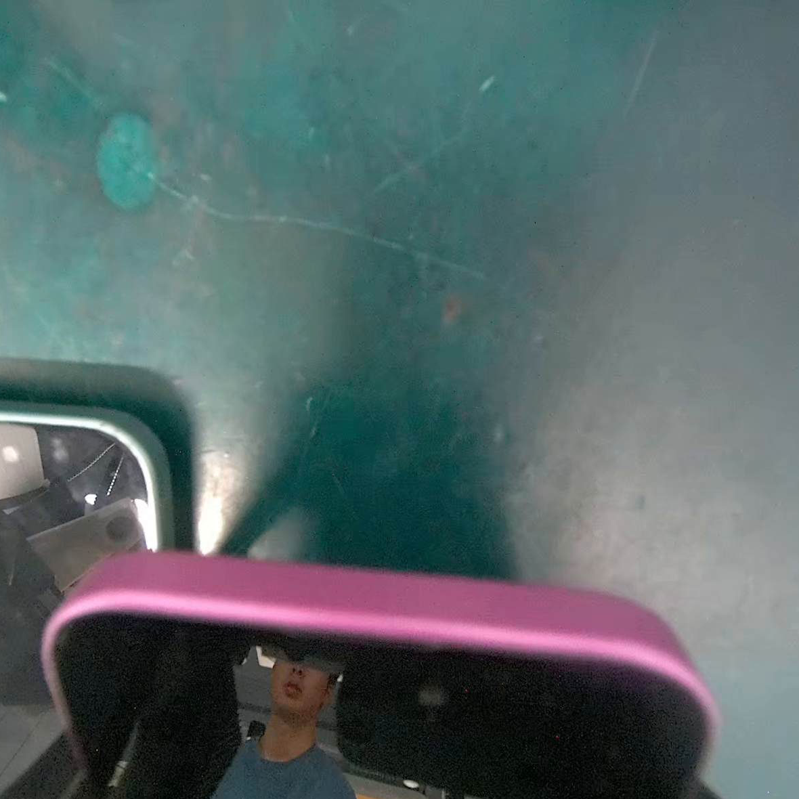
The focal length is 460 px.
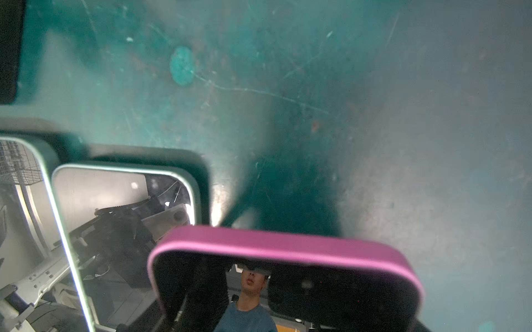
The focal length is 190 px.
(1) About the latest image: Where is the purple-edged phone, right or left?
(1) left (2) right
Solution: 2
